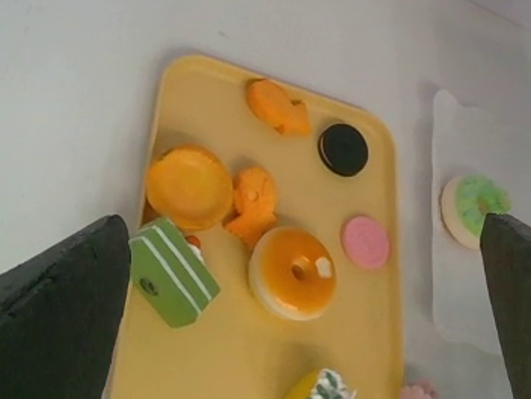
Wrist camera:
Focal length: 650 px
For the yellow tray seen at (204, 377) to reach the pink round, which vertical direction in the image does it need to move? Up.
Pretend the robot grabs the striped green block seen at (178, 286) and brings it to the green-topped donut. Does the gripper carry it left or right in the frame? Right.
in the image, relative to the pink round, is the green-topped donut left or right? Right.
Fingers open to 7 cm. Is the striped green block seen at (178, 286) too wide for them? No.
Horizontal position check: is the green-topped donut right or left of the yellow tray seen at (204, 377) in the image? Right.
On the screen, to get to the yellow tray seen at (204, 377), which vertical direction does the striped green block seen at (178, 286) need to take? Down.
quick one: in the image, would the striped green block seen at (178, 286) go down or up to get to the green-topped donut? Up.
